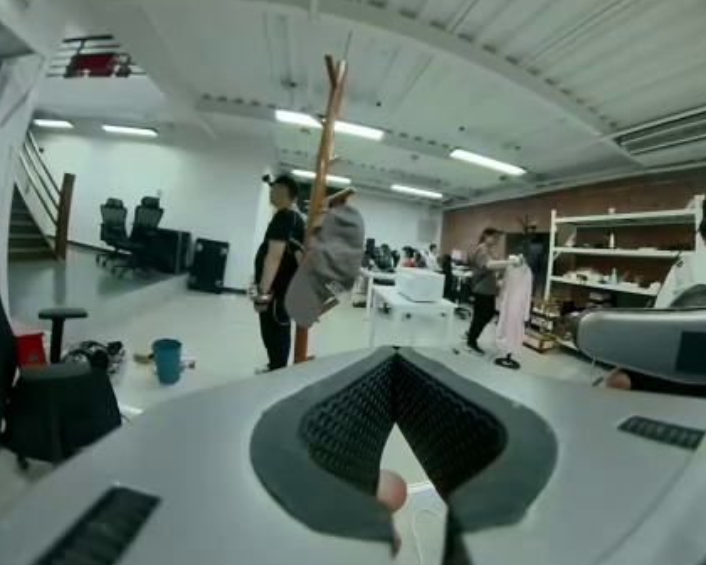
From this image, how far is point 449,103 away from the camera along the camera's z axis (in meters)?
2.138

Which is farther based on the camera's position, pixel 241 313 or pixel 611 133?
pixel 241 313

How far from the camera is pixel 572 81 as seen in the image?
1.241 metres

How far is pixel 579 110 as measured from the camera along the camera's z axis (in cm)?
145.5

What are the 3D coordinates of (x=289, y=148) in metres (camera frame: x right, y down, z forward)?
(-1.249, -2.440, 4.300)

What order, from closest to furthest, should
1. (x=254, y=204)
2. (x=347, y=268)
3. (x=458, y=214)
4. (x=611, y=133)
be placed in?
1. (x=347, y=268)
2. (x=611, y=133)
3. (x=254, y=204)
4. (x=458, y=214)

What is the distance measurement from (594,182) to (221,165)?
19.662 ft

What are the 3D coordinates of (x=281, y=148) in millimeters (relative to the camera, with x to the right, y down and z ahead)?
(-1430, -2470, 4353)

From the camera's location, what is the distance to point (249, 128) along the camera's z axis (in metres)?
3.510

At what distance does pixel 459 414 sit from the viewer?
0.076m

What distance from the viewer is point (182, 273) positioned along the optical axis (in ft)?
12.610

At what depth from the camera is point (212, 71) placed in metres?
2.057

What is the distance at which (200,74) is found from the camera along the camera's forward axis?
212.3cm

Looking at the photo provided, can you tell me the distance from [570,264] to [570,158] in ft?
5.160

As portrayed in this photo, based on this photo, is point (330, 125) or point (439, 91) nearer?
point (330, 125)

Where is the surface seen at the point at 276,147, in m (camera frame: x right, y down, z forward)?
(-1.491, -2.433, 4.224)

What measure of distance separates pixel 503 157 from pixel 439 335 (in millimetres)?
2823

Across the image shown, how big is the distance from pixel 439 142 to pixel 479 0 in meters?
2.426

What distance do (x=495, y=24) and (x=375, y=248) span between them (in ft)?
10.482

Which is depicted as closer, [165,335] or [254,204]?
[165,335]

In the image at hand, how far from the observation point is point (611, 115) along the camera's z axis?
55.94 inches

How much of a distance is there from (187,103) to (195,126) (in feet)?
4.438

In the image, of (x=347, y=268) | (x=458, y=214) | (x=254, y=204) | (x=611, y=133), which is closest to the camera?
(x=347, y=268)
